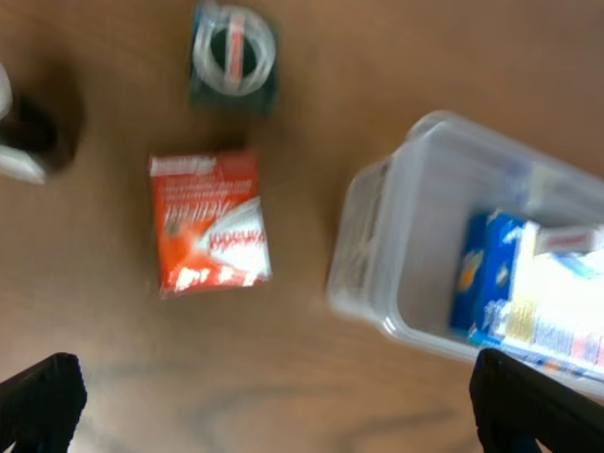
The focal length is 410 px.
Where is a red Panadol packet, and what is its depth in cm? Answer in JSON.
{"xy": [209, 225], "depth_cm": 25.5}
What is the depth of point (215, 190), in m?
0.26
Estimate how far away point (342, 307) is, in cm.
30.3
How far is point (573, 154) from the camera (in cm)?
40.3
